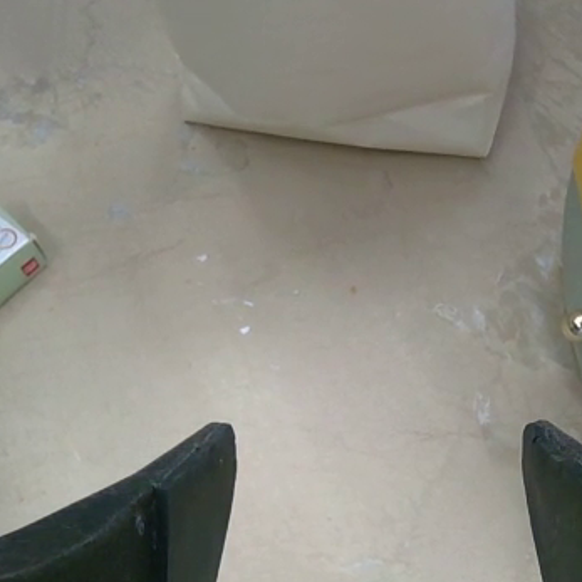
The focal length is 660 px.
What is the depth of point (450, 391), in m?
0.474
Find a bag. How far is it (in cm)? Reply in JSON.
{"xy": [356, 49], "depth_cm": 45.3}
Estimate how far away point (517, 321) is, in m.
0.497
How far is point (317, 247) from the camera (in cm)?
51.6
